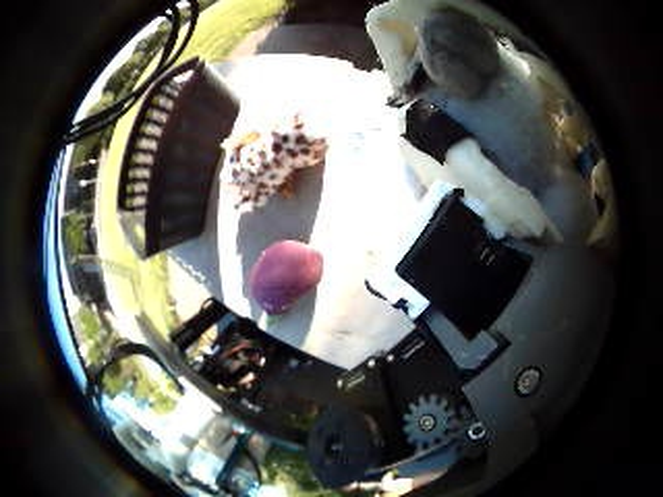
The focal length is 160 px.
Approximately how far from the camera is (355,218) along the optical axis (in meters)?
0.234

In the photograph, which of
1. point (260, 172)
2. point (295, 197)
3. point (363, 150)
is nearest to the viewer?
point (260, 172)

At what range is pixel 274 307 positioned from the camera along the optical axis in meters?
0.206

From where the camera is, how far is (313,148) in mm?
172

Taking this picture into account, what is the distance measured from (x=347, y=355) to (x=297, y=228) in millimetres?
302

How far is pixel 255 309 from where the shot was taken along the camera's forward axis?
0.321 m

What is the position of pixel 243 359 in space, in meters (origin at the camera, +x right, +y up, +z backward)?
(-0.291, -0.386, -0.407)

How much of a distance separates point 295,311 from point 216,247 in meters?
0.217

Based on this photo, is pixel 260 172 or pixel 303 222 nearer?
pixel 260 172

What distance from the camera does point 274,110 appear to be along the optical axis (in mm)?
210

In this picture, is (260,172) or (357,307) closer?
(260,172)

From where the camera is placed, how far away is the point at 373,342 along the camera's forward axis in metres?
0.289

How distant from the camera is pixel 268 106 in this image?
20.9cm

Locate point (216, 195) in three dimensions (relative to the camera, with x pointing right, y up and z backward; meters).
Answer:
(-0.226, 0.096, -0.261)

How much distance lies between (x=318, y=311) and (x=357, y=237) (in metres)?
0.163

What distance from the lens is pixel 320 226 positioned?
0.804 feet

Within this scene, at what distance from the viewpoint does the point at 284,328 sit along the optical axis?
0.321 metres

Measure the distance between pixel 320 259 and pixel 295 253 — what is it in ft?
0.128

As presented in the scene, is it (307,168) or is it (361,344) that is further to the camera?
(361,344)

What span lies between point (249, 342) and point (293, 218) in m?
0.487

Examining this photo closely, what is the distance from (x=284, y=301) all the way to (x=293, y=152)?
0.629 feet

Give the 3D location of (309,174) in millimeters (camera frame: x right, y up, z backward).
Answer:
(-32, 106, -229)

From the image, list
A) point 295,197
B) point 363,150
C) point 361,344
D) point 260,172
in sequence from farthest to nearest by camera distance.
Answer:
point 361,344, point 295,197, point 363,150, point 260,172
